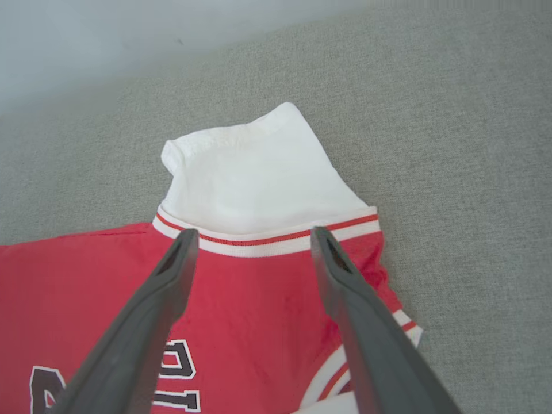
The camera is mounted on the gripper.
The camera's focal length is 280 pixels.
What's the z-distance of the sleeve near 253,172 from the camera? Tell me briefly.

0.213 metres from the camera.

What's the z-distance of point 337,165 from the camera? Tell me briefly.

0.211 metres from the camera.

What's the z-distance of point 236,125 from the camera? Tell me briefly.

0.229 metres from the camera.

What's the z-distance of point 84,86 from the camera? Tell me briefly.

0.525 metres from the camera.

